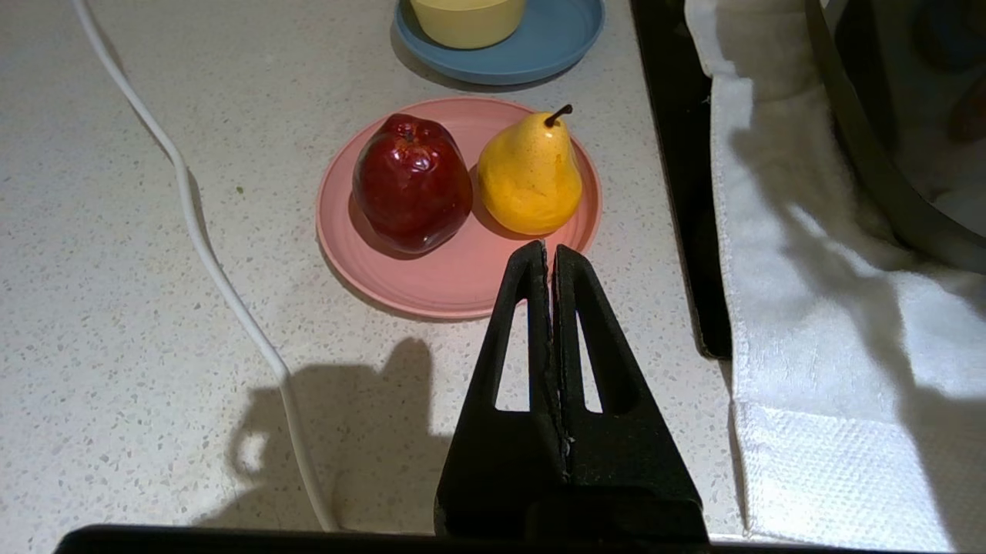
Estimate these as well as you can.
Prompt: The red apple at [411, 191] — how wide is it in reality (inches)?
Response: Maybe 2.9 in.

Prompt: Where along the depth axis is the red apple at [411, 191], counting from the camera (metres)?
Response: 0.288 m or so.

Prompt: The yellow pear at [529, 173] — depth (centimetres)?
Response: The depth is 30.3 cm.

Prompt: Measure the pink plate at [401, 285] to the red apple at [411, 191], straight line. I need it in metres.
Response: Roughly 0.070 m in a straight line.

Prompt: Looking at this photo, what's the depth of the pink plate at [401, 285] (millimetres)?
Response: It's 331 mm away.

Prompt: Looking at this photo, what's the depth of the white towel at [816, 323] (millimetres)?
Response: Roughly 315 mm from the viewpoint.

